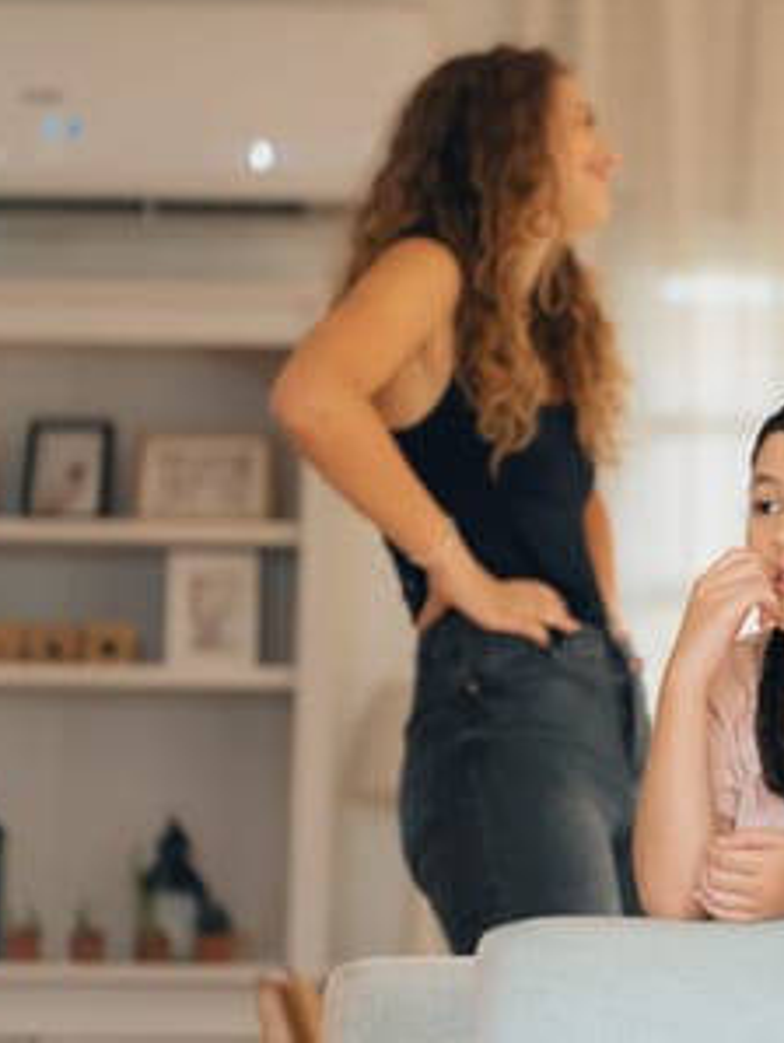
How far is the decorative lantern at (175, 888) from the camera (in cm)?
558.6
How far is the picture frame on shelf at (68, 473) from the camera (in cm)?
569.5
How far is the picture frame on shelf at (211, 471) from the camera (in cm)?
564.8
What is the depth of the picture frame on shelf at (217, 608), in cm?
558.2
